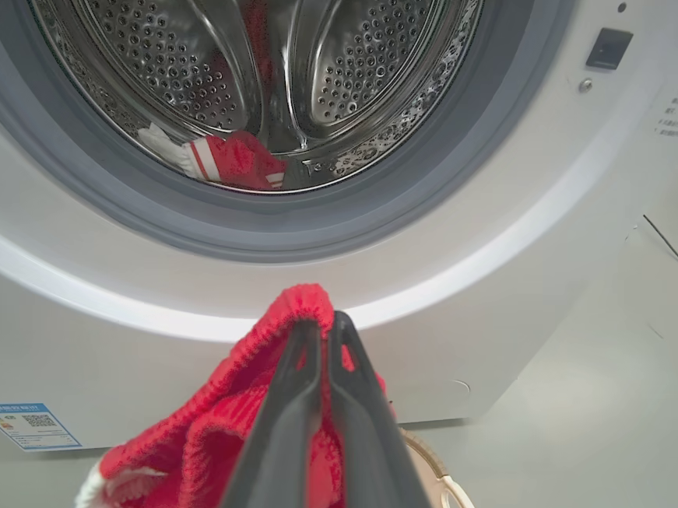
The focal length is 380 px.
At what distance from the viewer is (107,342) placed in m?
0.284

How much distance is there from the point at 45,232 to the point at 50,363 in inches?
4.94

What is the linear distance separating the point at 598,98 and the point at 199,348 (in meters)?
0.331

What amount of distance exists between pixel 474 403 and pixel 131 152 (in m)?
0.448

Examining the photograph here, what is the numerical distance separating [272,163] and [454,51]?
0.520 ft

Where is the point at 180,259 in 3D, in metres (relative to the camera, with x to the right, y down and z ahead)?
(-0.115, 0.005, 0.270)

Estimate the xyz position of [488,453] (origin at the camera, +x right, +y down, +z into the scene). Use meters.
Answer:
(0.189, 0.255, 0.487)

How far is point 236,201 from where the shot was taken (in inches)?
11.50

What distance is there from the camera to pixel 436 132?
0.858ft

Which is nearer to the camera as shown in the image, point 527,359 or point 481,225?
point 481,225

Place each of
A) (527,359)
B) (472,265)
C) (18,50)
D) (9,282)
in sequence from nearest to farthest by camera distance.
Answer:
(18,50) < (9,282) < (472,265) < (527,359)

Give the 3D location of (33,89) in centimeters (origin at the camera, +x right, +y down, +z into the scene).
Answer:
(-16.0, -8.6, 18.5)

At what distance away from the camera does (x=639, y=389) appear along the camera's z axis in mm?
611

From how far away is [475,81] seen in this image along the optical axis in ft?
0.774

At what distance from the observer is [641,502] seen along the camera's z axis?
1.542 feet

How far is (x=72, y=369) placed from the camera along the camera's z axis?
30.1cm

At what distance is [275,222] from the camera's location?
0.279m

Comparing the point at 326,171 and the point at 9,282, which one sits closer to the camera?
the point at 9,282

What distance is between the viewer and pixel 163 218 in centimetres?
24.6

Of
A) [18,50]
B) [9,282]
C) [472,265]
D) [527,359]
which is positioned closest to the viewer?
[18,50]

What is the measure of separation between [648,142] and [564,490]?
1.416 feet

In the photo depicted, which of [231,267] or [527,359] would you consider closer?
[231,267]

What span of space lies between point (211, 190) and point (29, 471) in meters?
0.396
